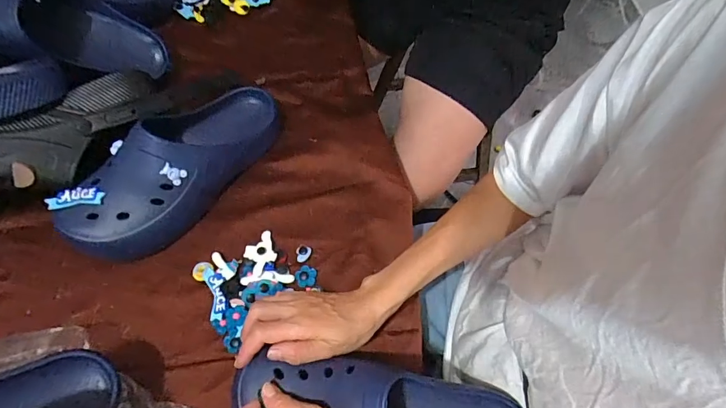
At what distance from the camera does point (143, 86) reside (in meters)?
0.566

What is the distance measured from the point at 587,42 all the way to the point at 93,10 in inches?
67.26

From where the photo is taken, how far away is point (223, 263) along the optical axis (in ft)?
1.671

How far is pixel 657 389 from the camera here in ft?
0.702

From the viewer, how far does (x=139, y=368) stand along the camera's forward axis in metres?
0.473

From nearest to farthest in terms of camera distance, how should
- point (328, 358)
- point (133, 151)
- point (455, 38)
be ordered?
point (328, 358), point (133, 151), point (455, 38)

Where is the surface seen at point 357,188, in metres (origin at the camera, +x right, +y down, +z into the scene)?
(-0.007, -0.020, 0.555)

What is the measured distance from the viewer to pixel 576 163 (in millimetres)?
330

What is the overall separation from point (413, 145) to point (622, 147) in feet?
1.319

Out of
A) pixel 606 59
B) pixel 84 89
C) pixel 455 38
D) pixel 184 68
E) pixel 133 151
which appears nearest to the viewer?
pixel 606 59

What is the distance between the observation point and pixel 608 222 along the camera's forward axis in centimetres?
26.6

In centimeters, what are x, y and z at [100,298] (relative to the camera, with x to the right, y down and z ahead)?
(-30.8, 11.1, 50.3)

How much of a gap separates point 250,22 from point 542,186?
0.549 m

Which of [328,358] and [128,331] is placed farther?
[128,331]

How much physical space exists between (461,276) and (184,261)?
0.360m

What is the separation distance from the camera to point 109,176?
1.602 feet

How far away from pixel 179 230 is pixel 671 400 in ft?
1.664

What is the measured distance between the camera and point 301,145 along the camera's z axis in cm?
58.7

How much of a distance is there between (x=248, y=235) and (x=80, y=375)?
214 millimetres

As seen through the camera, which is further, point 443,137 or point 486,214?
point 443,137

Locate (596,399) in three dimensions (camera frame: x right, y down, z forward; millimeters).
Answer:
(147, 123, 260)

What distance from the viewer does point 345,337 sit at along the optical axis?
41.1cm

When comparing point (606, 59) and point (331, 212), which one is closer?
point (606, 59)
